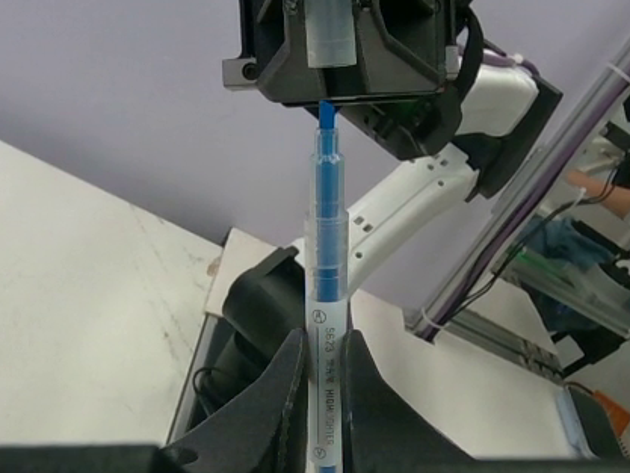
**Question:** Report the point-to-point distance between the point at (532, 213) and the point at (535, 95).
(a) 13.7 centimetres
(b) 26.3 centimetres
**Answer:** b

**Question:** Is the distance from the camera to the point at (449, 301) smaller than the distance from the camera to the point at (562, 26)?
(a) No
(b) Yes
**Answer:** a

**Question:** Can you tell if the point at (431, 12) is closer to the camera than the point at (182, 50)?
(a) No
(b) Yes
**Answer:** b

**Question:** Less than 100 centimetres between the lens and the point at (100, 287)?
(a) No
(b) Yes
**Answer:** b

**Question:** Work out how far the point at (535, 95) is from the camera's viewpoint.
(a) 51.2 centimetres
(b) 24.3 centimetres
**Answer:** a

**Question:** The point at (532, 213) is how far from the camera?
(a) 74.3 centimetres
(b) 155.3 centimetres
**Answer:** a

